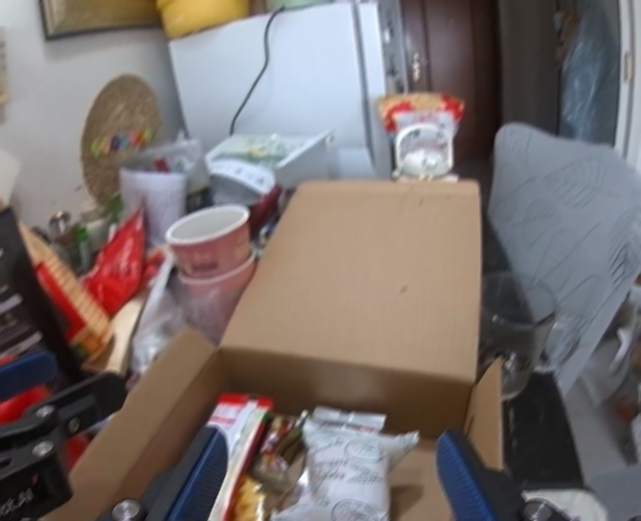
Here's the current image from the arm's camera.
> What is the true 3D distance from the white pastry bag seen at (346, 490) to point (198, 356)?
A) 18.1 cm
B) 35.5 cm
A
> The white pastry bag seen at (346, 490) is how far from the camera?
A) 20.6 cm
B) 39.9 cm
A
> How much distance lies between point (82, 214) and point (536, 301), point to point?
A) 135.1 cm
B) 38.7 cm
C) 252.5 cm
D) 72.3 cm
D
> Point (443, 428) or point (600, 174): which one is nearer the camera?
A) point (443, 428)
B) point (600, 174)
A
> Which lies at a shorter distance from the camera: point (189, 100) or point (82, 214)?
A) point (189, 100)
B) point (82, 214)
B
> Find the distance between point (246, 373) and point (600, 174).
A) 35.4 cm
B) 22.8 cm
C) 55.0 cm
C
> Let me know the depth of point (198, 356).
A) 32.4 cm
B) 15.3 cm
A
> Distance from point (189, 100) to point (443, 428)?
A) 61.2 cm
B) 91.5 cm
B
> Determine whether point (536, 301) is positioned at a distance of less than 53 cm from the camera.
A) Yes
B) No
A
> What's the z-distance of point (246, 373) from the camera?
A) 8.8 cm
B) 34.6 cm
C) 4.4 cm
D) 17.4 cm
B
